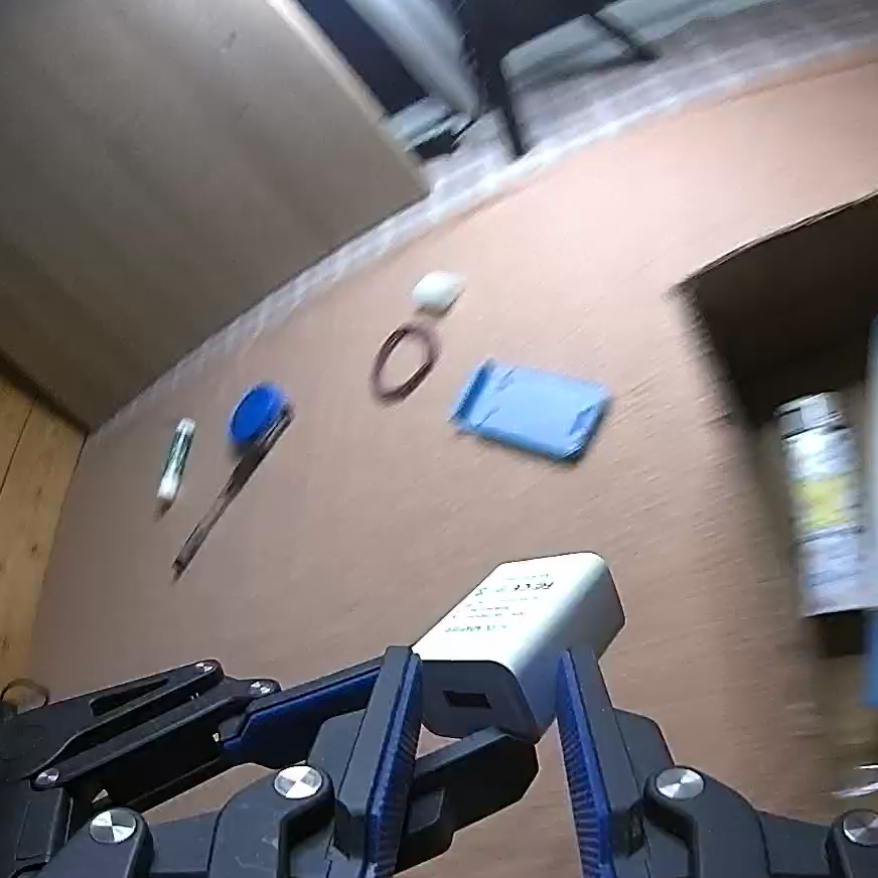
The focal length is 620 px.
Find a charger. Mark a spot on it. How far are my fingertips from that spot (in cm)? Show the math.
Where the fingertips would meet: at (490, 676), depth ≈ 12.9 cm
Charger: at (491, 653), depth ≈ 12.3 cm
Ahead = object depth - fingertip depth = 12.3 - 12.9 = -0.6 cm
Right of the fingertips ≈ 0.0 cm
Down from the fingertips ≈ -0.7 cm
Total distance = √(ahead² + right² + down²) = √((-0.6)² + 0.0² + (-0.7)²) = 0.9 cm
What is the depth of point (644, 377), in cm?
27.1
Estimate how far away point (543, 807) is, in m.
0.216
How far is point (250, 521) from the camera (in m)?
0.394
